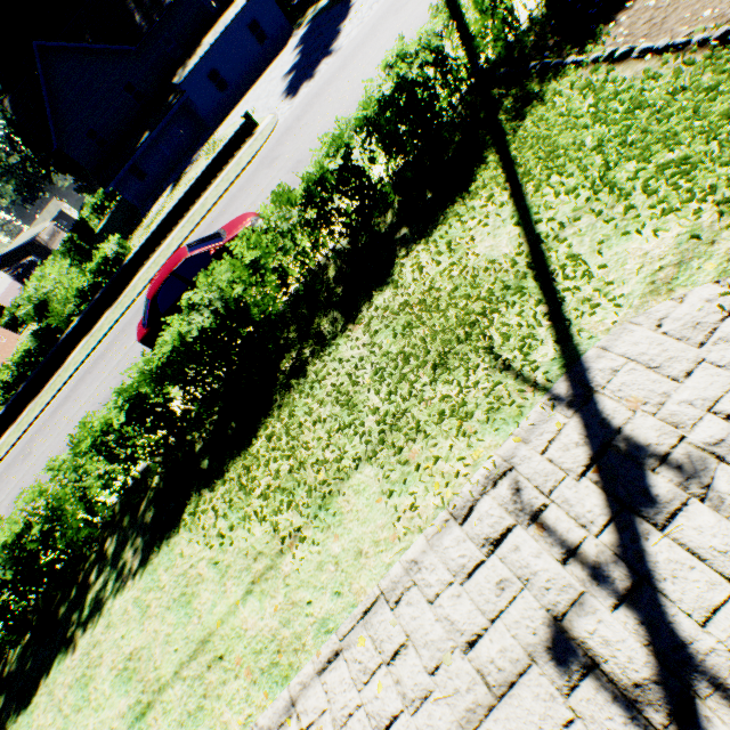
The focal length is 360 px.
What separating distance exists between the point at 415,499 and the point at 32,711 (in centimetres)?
859

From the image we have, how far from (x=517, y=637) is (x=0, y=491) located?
816 inches

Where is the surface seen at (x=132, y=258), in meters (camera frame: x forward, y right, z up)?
(19.53, -12.42, 5.71)

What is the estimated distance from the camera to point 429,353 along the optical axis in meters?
5.26

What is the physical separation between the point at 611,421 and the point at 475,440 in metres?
1.36

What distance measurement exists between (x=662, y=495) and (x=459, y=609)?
2.07 meters

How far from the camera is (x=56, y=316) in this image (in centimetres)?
1966

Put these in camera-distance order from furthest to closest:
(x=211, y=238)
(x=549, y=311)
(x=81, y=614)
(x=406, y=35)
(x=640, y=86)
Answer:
1. (x=406, y=35)
2. (x=211, y=238)
3. (x=81, y=614)
4. (x=640, y=86)
5. (x=549, y=311)

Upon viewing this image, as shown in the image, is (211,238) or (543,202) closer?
(543,202)

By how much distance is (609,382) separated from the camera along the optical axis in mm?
3695

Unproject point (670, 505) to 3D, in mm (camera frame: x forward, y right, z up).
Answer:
(2992, 2501, -1155)

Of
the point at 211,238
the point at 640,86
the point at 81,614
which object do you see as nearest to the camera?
the point at 640,86

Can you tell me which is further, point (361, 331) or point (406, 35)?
point (406, 35)

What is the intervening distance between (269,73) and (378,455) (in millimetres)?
32649

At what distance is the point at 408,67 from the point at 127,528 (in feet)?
36.2

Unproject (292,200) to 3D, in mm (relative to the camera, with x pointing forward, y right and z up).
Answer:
(6551, -1300, 2958)

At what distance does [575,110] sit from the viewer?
5906mm

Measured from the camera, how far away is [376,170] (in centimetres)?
884

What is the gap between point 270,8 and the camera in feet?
95.6

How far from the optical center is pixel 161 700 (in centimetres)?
509

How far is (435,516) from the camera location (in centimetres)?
409

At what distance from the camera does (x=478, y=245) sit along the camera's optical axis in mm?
5730

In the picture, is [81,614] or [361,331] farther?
[81,614]
